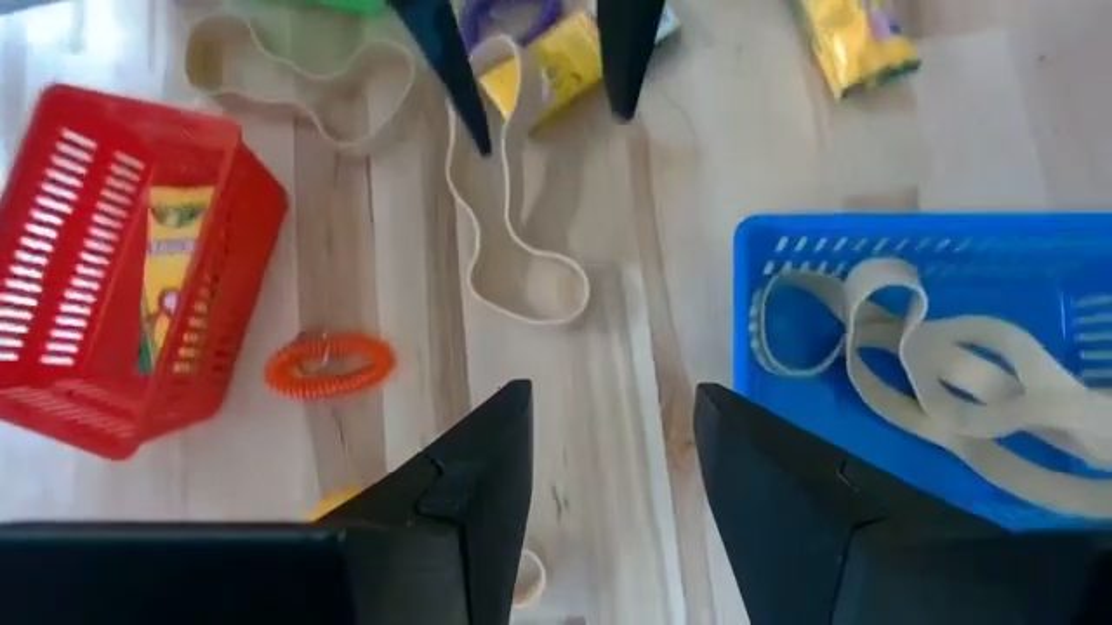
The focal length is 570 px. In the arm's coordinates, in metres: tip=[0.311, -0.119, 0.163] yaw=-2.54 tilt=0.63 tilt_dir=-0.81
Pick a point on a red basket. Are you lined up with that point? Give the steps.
Red basket: pixel (131, 261)
Where the gripper would land if lowered straight down: (623, 447)
Error right in the image: about -0.267 m
Error up in the image: about 0.102 m
Image right, in the arm's axes = (cos(yaw), sin(yaw)) = (cos(-2.54), sin(-2.54)) = (-0.824, -0.566)
Image up, in the arm's axes = (-sin(yaw), cos(yaw)) = (0.566, -0.824)
Move = error right * image right + error up * image up = -0.267 * (-0.824, -0.566) + 0.102 * (0.566, -0.824) = (0.278, 0.067) m
Goal = tip + move = (0.311, -0.119) + (0.278, 0.067) = (0.589, -0.052) m
Distance to move = sqrt(0.278^2 + 0.067^2) = 0.286 m
Lined up (within 0.02 m)? 0.286 >= 0.02, so no
